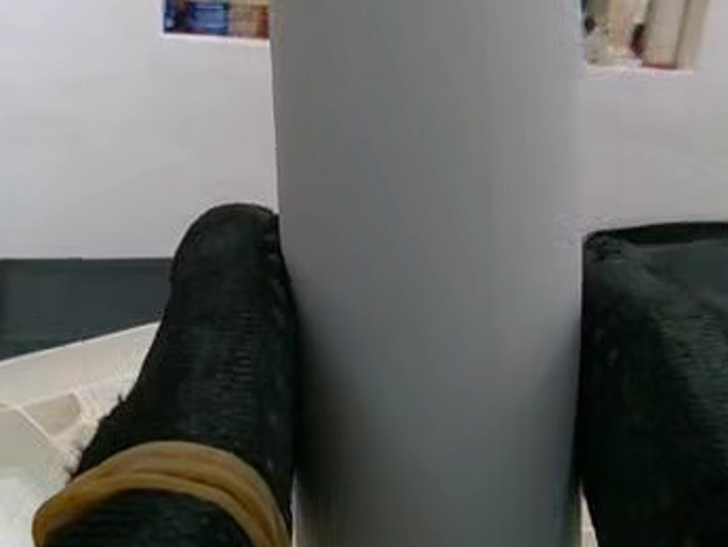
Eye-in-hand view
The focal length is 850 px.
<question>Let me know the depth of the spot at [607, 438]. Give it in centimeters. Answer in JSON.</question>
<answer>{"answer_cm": 7.8}</answer>
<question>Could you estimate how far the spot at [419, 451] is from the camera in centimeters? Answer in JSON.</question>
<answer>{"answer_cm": 7.8}</answer>
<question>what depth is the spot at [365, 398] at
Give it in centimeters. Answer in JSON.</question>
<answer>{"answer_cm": 7.9}</answer>
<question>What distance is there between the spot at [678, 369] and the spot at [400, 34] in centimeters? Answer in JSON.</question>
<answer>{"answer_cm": 3.6}</answer>
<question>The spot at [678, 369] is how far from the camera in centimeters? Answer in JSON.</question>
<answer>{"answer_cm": 6.9}</answer>
